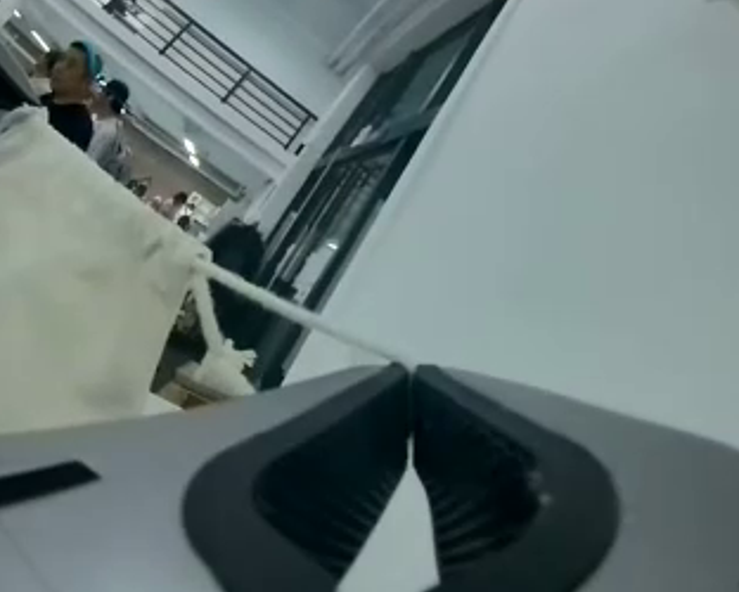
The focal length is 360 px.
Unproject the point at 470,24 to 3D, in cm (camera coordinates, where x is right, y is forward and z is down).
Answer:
(123.1, 344.3, -333.4)

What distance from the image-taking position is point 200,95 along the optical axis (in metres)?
5.180

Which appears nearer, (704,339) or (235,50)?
(704,339)

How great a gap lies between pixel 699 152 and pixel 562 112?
48.0cm

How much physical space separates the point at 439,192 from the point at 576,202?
58.9 cm

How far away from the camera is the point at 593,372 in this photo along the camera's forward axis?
54.1 centimetres

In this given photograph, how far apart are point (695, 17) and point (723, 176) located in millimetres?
575

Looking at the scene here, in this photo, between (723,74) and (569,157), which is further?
(569,157)

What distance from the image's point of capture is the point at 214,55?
5253 millimetres

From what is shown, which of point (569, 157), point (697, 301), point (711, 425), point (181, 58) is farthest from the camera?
point (181, 58)

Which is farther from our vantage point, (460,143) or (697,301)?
(460,143)

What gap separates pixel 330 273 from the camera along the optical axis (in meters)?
2.535

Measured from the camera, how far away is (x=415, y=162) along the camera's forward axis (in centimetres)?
145.7

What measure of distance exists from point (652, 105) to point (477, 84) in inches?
39.48

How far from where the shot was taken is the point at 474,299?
85.1 centimetres

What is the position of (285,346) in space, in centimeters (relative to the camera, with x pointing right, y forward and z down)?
(-57.1, 251.2, 35.6)

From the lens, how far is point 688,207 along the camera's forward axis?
47.5 centimetres

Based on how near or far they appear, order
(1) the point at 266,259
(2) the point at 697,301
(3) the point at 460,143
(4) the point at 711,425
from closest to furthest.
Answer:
1. (4) the point at 711,425
2. (2) the point at 697,301
3. (3) the point at 460,143
4. (1) the point at 266,259

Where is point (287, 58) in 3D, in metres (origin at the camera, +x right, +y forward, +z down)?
(-1.731, 5.812, -4.479)

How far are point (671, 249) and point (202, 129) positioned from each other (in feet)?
21.748

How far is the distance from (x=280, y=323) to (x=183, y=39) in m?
5.652

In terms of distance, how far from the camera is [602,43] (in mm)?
796

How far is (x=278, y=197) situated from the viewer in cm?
515.6
